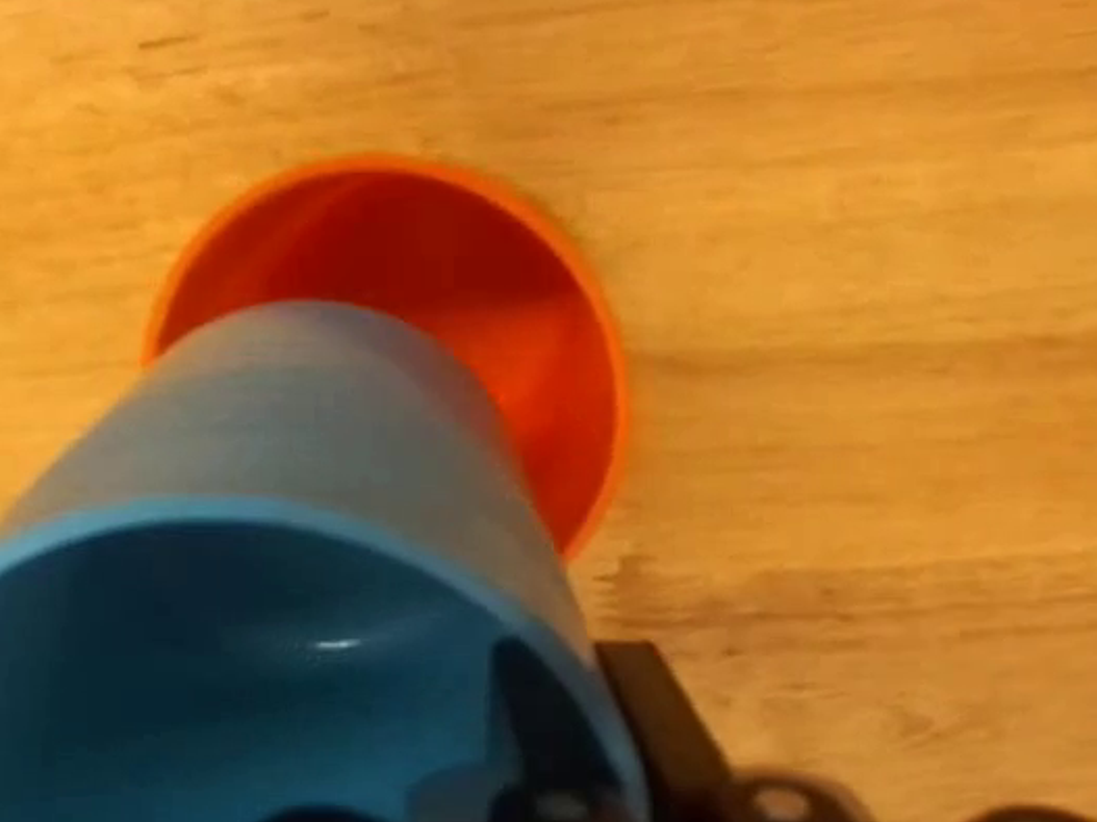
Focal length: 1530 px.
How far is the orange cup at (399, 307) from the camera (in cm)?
29.7
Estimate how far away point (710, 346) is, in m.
0.31
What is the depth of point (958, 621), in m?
0.32
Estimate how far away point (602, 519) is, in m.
0.30
